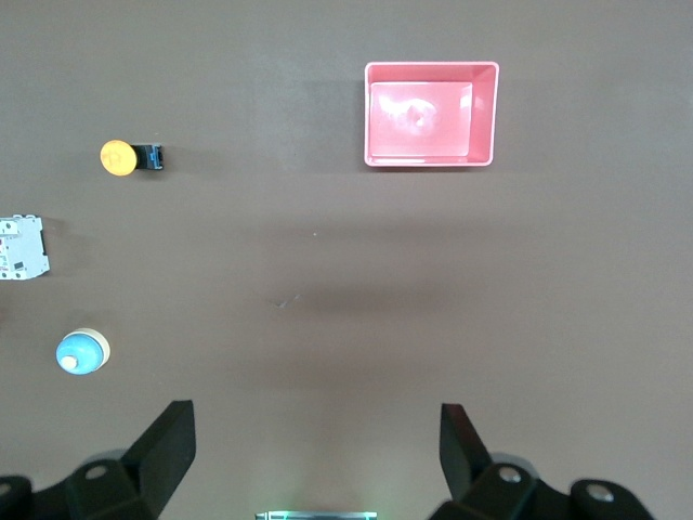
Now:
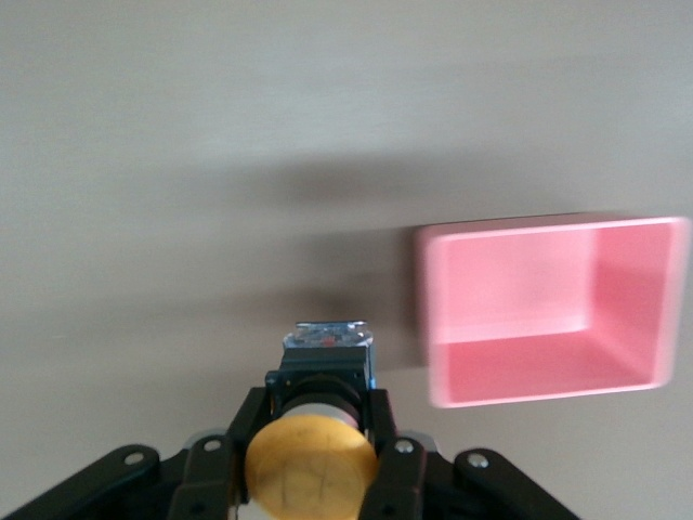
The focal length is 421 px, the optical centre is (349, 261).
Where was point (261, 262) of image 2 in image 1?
[276, 95]
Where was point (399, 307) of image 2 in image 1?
[355, 130]
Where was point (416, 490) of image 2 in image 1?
on the gripper
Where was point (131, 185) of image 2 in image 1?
[207, 43]
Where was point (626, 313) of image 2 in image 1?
[481, 131]
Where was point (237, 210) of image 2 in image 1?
[265, 62]
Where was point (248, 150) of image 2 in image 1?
[274, 26]
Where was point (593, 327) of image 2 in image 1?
[471, 151]
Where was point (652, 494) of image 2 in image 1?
[514, 279]
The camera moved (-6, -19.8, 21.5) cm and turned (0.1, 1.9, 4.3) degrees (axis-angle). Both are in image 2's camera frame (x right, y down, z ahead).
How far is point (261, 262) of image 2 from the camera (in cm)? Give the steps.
Match in image 1: (276, 95)
Lens distortion: small
Without the rotation = (276, 95) rotated by (-0.1, -1.9, -4.3) degrees = (249, 101)
Disparity in y = 101 - 262 = -161 px
Pixels from centre = 101 - 261 = -160 px
Depth = (focal length * move down - pixels from centre * move ahead) / disparity = (421 * (-19.8) - (-160) * 21.5) / (-161) = (-8335.8 - (-3440)) / (-161) = -4895.8 / (-161) = 30.4 cm
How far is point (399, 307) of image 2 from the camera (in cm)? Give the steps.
Match in image 1: (355, 130)
Lens distortion: small
Without the rotation = (355, 130) rotated by (-0.1, -1.9, -4.3) degrees = (331, 131)
Disparity in y = 131 - 307 = -176 px
Pixels from centre = 131 - 261 = -130 px
Depth = (focal length * move down - pixels from centre * move ahead) / disparity = (421 * (-19.8) - (-130) * 21.5) / (-176) = (-8335.8 - (-2795)) / (-176) = -5540.8 / (-176) = 31.5 cm
